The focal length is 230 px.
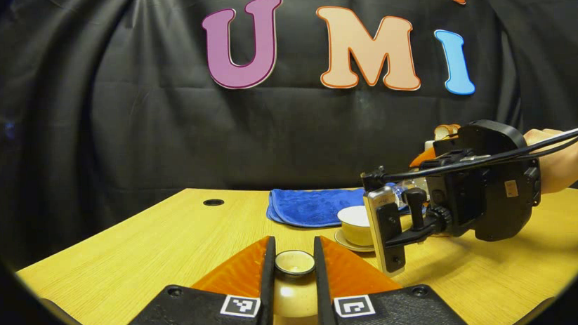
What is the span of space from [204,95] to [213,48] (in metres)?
0.173

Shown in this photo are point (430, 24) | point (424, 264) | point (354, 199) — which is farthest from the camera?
point (430, 24)

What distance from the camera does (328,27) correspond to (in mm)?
554

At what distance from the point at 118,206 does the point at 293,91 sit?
2.270 ft

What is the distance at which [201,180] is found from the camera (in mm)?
668

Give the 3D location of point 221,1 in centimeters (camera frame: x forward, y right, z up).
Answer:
(55.6, -24.1, 62.1)

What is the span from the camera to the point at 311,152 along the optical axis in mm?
649

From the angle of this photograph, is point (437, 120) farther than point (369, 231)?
Yes

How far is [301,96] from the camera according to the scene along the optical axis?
2.006 ft

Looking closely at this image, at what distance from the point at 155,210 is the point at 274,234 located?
277mm

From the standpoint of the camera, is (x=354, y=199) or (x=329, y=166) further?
(x=329, y=166)

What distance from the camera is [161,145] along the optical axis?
629mm

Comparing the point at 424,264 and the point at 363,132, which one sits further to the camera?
the point at 363,132

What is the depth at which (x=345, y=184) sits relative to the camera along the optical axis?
67.2 centimetres

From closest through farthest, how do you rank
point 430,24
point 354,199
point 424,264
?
1. point 424,264
2. point 354,199
3. point 430,24

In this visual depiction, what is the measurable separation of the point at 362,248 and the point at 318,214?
0.146 meters

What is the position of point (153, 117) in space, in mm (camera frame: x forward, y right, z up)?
(605, -430, 150)

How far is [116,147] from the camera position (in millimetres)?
540

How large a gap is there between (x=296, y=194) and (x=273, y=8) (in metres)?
0.546

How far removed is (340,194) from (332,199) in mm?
35

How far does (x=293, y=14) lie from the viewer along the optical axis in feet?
1.849

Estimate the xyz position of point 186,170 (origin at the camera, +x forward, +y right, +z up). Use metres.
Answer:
(0.658, -0.323, -0.036)

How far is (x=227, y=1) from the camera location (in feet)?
1.828
